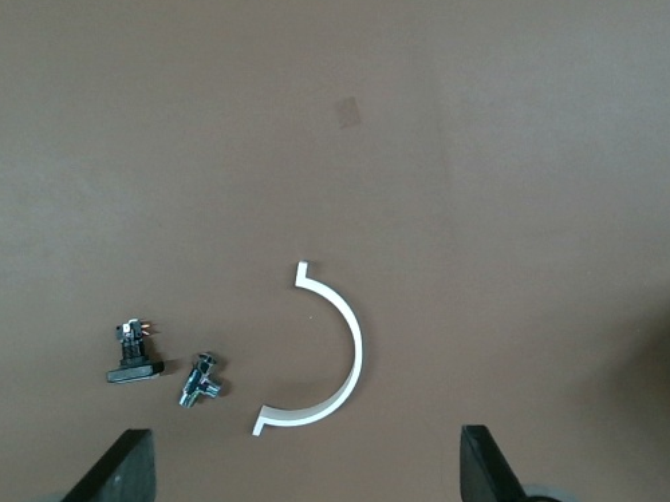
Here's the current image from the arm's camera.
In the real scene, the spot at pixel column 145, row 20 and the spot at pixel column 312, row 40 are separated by 0.181 metres, point to point.
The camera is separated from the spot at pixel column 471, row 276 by 0.566 metres.
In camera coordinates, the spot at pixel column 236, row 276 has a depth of 0.572 metres.
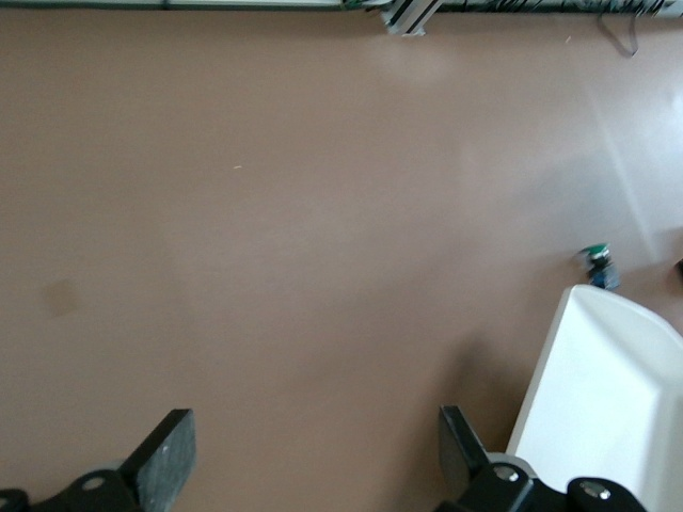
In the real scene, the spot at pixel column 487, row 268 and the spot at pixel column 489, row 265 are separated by 0.007 metres, point to point.
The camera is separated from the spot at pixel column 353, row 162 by 0.548 metres.
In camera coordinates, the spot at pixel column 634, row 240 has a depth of 0.809 metres.
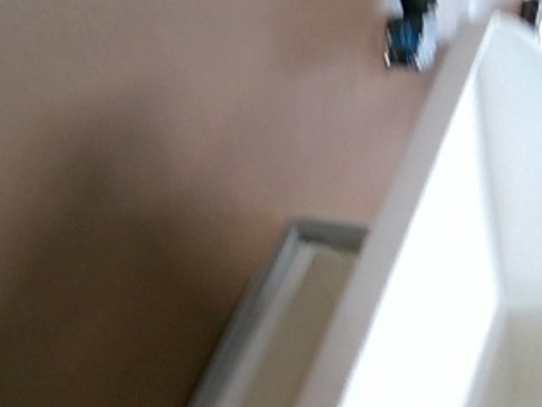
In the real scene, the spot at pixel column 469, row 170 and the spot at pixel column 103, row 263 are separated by 0.172 metres, point to point.
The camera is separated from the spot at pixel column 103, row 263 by 0.315 metres.
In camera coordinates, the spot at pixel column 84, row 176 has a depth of 0.297 metres.
